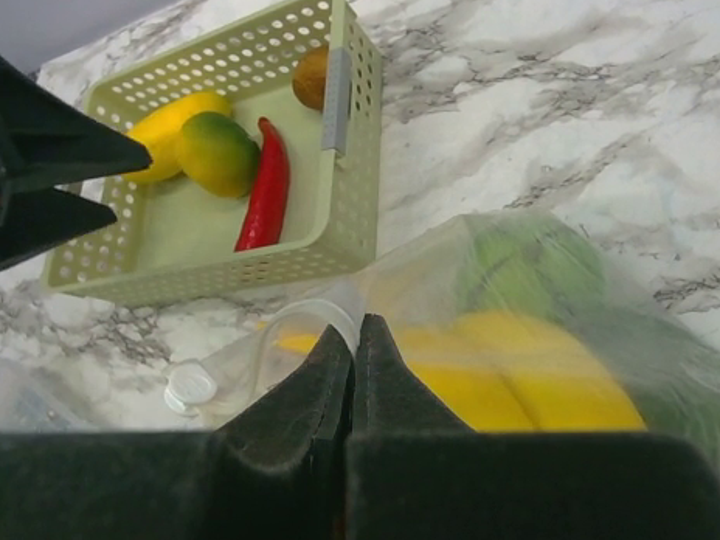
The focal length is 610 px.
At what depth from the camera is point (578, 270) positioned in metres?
0.346

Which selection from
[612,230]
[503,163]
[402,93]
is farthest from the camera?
[402,93]

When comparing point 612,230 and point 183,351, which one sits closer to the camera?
point 612,230

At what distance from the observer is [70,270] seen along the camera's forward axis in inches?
21.14

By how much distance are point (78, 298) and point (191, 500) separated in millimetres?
657

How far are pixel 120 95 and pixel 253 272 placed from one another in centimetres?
26.3

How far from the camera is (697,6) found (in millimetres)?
377

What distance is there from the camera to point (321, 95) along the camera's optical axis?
0.476 m

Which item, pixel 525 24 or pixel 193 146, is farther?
pixel 193 146

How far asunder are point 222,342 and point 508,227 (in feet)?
0.838

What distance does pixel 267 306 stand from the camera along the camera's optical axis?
49.2 cm

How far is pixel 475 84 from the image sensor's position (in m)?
0.451

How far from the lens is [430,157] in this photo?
452 millimetres

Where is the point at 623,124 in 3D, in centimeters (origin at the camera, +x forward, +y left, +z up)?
(38.1, -16.9, 9.3)

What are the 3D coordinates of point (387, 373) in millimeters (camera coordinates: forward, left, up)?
(103, -5, -17)

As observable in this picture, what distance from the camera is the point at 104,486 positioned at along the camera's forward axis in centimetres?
3.3

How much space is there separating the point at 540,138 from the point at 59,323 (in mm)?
504

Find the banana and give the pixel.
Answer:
(505, 370)
